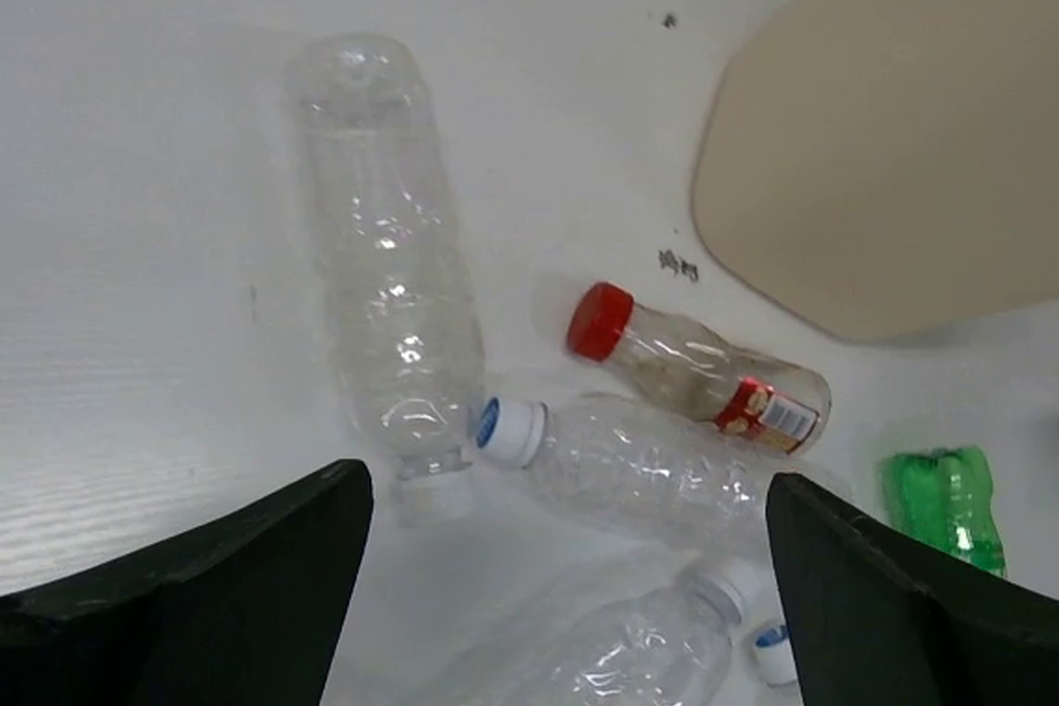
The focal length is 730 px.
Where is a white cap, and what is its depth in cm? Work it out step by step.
Position in the image: (509, 433)
Opposite edges: (504, 465), (517, 399)
Span in pixels = √((517 - 504)² + (465 - 399)²) = 67 px
Real span ≈ 3.0 cm
Depth = focal length · real span / span in pixels = 730 · 3.0 / 67 = 32.7 cm
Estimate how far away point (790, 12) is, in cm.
40.8
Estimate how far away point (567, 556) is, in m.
0.373
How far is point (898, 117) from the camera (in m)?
0.310
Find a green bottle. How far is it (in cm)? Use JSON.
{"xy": [935, 493], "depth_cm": 45.5}
